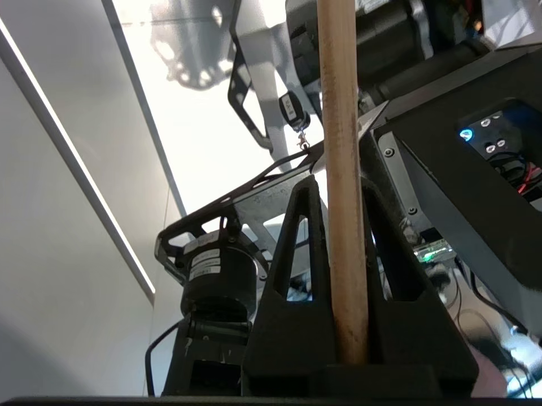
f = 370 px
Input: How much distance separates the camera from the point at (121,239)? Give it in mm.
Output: Approximately 613 millimeters.
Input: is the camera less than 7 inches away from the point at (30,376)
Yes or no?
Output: no
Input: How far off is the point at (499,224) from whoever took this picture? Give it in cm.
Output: 23.3 centimeters or so.
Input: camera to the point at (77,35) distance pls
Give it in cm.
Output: Depth: 59.8 centimeters.
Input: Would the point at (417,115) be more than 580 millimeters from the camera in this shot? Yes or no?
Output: no
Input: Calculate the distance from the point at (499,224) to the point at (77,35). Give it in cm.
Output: Roughly 64.6 centimeters in a straight line.
